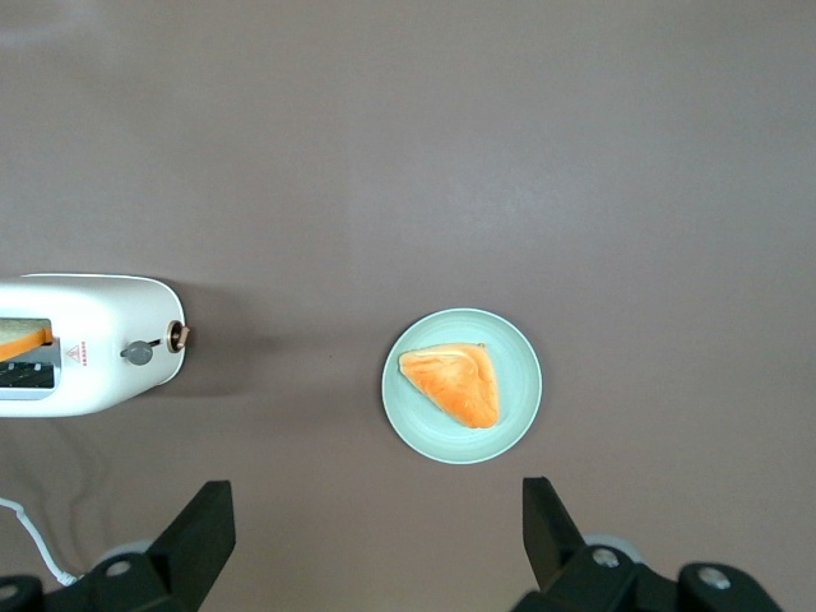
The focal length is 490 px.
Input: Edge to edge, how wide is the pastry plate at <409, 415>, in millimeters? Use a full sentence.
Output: The real-world width of the pastry plate at <409, 415> is close to 200 millimeters.
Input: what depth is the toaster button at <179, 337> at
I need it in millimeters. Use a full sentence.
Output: The z-distance from the camera to the toaster button at <179, 337> is 581 millimeters.
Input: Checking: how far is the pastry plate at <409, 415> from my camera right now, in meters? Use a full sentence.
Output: From where the picture was taken, the pastry plate at <409, 415> is about 0.623 meters away.
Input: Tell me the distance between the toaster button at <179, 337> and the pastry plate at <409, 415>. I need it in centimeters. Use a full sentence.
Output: Measured point to point, the toaster button at <179, 337> and the pastry plate at <409, 415> are 29.5 centimeters apart.
